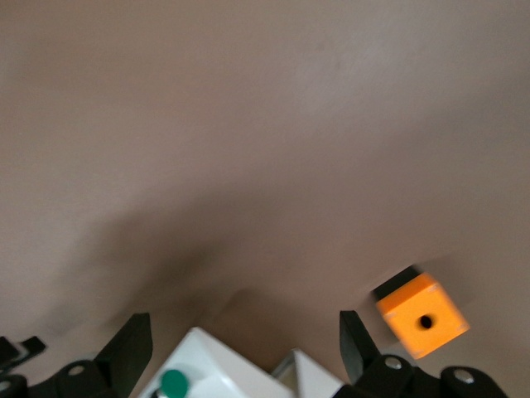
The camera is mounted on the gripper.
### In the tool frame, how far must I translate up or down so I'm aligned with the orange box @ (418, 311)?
down: 10.2 cm

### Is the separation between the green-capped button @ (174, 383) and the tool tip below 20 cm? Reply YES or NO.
NO

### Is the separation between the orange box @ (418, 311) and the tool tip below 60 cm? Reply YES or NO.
YES

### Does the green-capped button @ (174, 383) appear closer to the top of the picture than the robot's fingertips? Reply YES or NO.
NO

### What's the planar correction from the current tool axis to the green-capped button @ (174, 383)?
left: 9.7 cm, then down: 18.0 cm

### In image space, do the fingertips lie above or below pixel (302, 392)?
above

